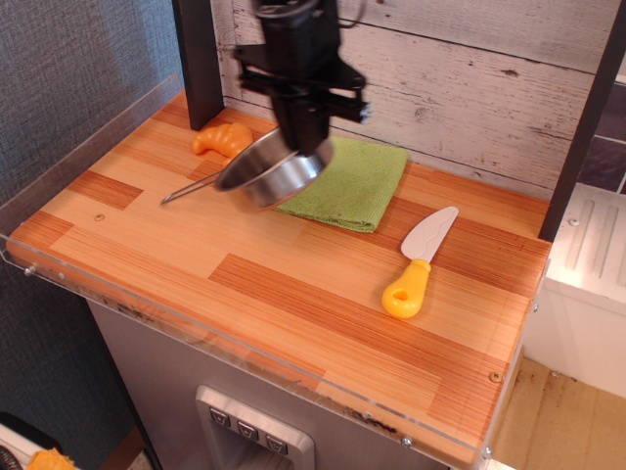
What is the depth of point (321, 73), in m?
0.371
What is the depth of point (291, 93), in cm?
39.6
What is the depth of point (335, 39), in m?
0.383
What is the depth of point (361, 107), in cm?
37.2
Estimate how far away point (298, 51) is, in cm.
35.6
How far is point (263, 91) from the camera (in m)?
0.412
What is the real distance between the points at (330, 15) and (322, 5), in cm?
1.2
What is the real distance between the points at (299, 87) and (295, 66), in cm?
3.1
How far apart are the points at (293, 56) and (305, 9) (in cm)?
3.1
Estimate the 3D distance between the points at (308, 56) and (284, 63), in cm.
1.6
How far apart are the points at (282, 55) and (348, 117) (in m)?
0.057
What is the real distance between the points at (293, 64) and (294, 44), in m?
0.015
